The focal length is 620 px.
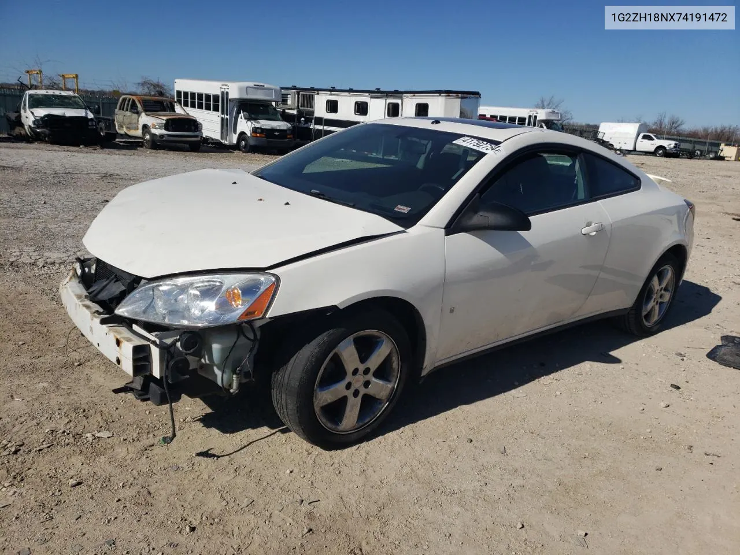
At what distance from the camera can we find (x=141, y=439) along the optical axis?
125 inches

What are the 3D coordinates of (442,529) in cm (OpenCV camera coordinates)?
(32, 112, 275)

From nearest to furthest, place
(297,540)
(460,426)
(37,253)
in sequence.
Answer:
(297,540)
(460,426)
(37,253)

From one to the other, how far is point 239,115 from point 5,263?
772 inches

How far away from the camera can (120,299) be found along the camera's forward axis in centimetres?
317

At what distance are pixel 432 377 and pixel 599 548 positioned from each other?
5.53ft

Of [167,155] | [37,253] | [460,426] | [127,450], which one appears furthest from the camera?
[167,155]

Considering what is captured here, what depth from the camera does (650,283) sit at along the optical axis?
505cm

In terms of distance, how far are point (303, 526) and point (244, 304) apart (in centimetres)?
100

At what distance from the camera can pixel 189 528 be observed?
8.46 feet

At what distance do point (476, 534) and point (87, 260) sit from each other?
2.62 meters

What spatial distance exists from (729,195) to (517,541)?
1810cm

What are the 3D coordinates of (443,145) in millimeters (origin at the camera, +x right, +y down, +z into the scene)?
(472, -846, 3969)

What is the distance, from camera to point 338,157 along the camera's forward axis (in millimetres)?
4383

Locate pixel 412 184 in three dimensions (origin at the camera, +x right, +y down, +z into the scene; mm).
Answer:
(257, -565, 3748)

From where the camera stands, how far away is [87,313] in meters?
3.11

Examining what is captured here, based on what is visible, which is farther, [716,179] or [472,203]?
[716,179]

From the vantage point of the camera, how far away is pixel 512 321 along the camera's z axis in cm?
389

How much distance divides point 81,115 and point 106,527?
21.4 m

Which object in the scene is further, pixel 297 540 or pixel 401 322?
pixel 401 322

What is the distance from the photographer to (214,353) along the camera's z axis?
9.18ft

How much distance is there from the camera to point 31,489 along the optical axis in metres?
2.71
